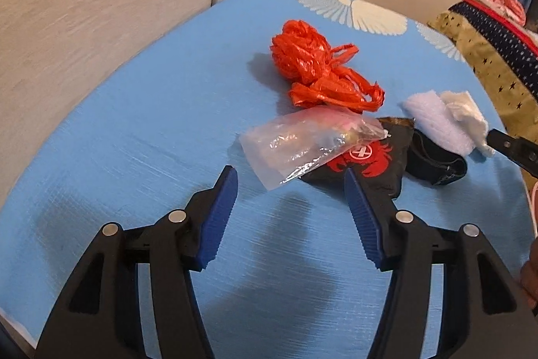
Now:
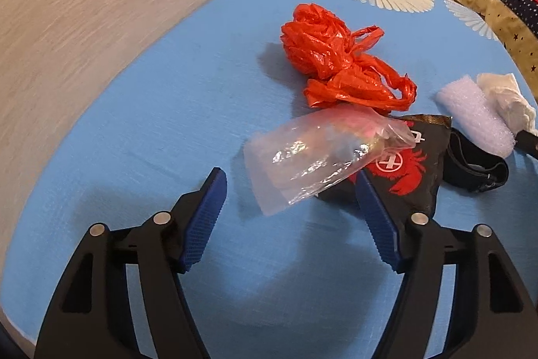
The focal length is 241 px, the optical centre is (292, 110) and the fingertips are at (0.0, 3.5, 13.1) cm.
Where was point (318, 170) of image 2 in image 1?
[305, 154]
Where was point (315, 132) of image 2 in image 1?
[300, 124]
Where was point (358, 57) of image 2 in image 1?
[336, 68]
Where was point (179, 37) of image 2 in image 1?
[176, 40]
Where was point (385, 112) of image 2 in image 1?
[357, 112]
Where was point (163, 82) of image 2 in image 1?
[161, 79]
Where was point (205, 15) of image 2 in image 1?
[199, 23]
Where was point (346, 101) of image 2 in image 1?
[324, 102]
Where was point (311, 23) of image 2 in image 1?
[298, 36]
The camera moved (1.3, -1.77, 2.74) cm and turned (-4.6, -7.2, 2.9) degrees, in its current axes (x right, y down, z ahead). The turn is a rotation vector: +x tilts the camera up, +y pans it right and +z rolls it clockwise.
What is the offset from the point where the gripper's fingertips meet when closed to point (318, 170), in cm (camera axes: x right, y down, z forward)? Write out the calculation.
Same point in image 1: (305, 154)
Lens distortion: small
Corrected for the turn = (305, 154) rotated by (4.6, 7.2, -2.9) degrees = (337, 133)
Disparity in y = 133 - 170 = -37 px
Pixels from centre = 133 - 110 = 23 px
Depth = (focal length * move down - pixels from centre * move ahead) / disparity = (241 * (-1.77) - 23 * 2.74) / (-37) = (-426.57 - 63.02) / (-37) = -489.59 / (-37) = 13.2 cm
Right of the camera = (x - centre x) * depth / focal length = (318 - 292) * 13.2 / 241 = 1.4 cm
Down from the camera = (y - centre y) * depth / focal length = (170 - 110) * 13.2 / 241 = 3.3 cm
From the fingertips = (right, down, depth) - fingertips = (1.4, 3.3, 13.2) - (0.0, 3.5, 13.1) = (1.4, -0.2, 0.1) cm
Would the fingertips close on that exact spot? yes
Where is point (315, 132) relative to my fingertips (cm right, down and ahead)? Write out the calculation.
Same point in image 1: (300, 124)
Lens distortion: small
Corrected for the turn = (300, 124) rotated by (4.6, 7.2, -2.9) degrees = (331, 103)
Disparity in y = 103 - 132 = -29 px
Pixels from centre = 103 - 110 = -7 px
Depth = (focal length * move down - pixels from centre * move ahead) / disparity = (241 * (-1.77) - (-7) * 2.74) / (-29) = (-426.57 - (-19.18)) / (-29) = -407.39 / (-29) = 14.0 cm
Right of the camera = (x - centre x) * depth / focal length = (315 - 292) * 14.0 / 241 = 1.3 cm
Down from the camera = (y - centre y) * depth / focal length = (132 - 110) * 14.0 / 241 = 1.3 cm
From the fingertips = (right, down, depth) - fingertips = (1.3, 1.3, 14.0) - (0.0, 3.5, 13.1) = (1.3, -2.2, 0.9) cm
Would the fingertips close on that exact spot? no
